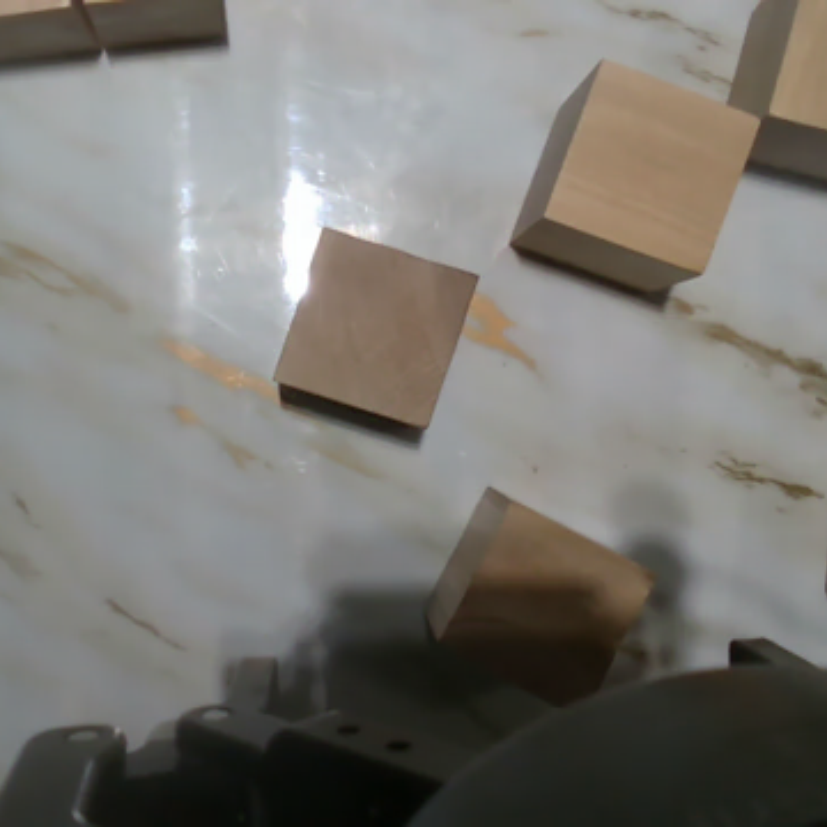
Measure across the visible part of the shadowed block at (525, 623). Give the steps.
Real size ≈ 5.7 cm
Endpoints: (499, 675), (573, 532)
Size in the image = sqrt((573 - 499)^2 + (675 - 532)^2) = 161 px
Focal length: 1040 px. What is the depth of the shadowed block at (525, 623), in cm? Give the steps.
Depth = focal length * real size / size in the image = 1040 * 5.7 / 161 = 36.8 cm
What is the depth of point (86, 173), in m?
0.42
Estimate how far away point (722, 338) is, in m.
0.42
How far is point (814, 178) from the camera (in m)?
0.42
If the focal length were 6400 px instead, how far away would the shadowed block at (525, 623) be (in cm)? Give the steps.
Depth = focal length * real size / size in the image = 6400 * 5.7 / 161 = 226.6 cm
